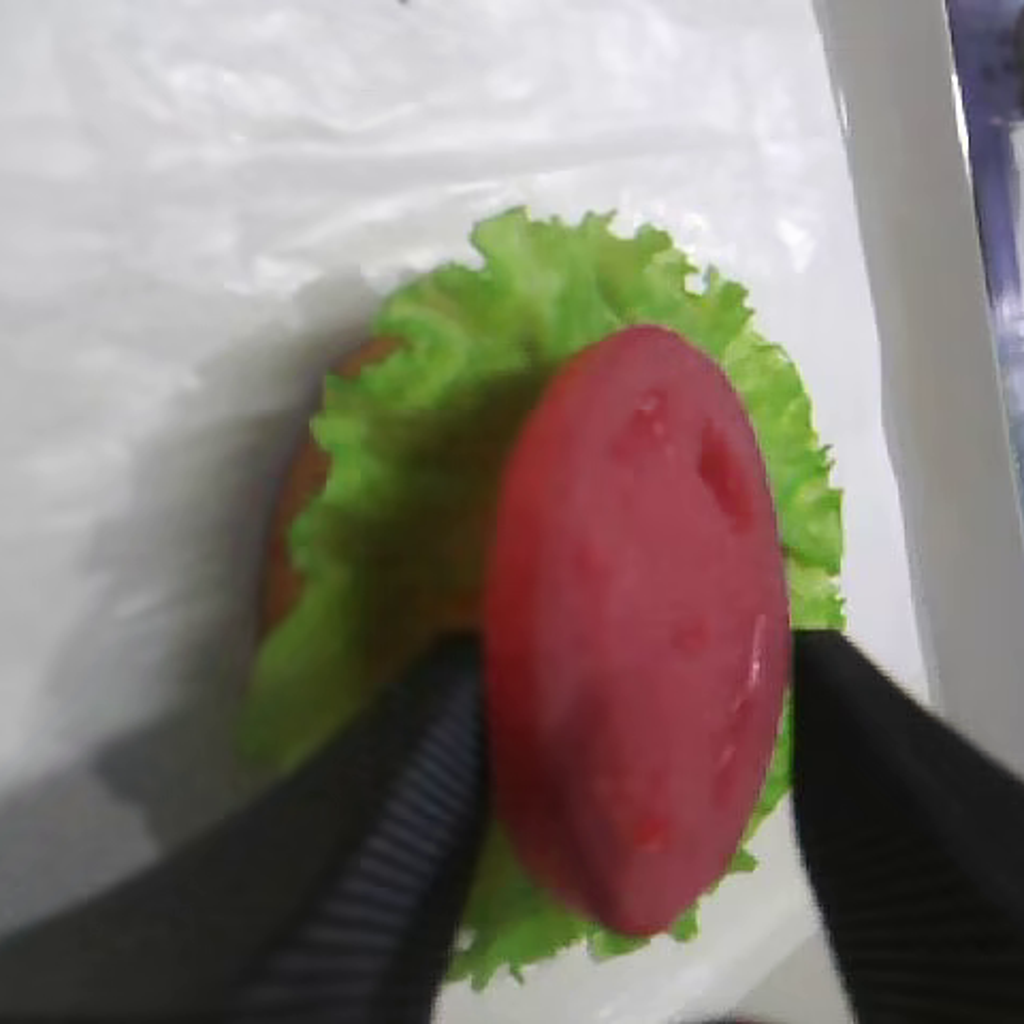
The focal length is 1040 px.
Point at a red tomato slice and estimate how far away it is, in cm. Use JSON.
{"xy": [636, 574], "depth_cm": 11.8}
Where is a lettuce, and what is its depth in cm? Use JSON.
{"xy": [417, 432], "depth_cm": 13.5}
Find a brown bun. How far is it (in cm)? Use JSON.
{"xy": [308, 468], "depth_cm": 14.0}
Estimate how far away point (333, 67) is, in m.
0.157
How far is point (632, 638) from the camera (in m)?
0.115
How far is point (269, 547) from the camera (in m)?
0.145
